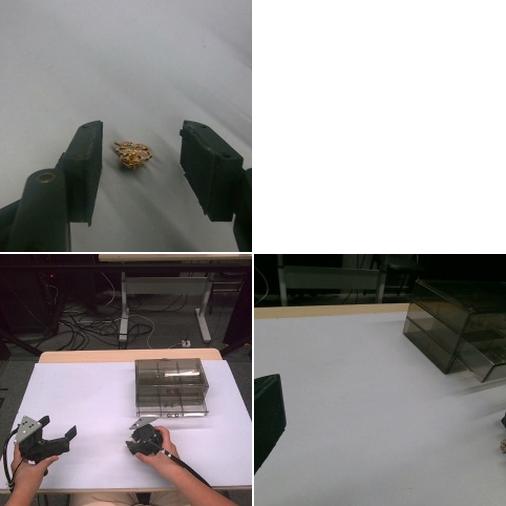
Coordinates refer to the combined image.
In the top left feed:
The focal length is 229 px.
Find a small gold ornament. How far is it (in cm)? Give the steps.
Location: (134, 153)
Endpoints: (133, 143), (133, 168)
Size in pixels = 168 - 143 = 25 px
Actual size: about 1.3 cm
Distance from the camera = focal length * actual size / size in pixels = 229 * 1.3 / 25 = 11.9 cm
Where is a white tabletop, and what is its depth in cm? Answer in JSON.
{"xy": [5, 79], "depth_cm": 13.5}
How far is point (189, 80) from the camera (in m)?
0.133
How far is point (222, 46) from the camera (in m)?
0.142
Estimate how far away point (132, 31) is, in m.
0.147
